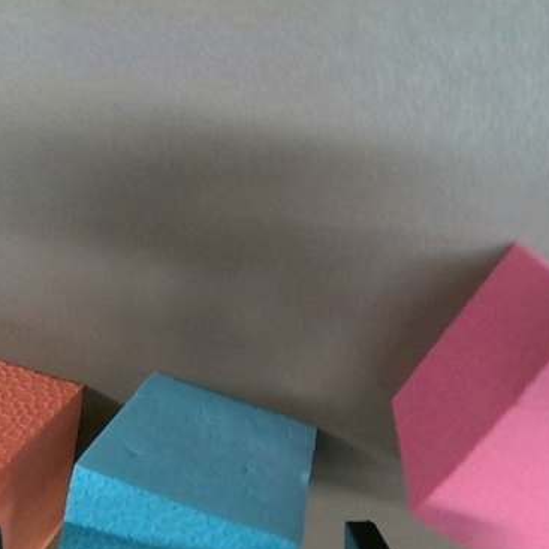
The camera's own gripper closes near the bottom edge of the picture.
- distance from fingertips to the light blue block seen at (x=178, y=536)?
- About 2.6 cm
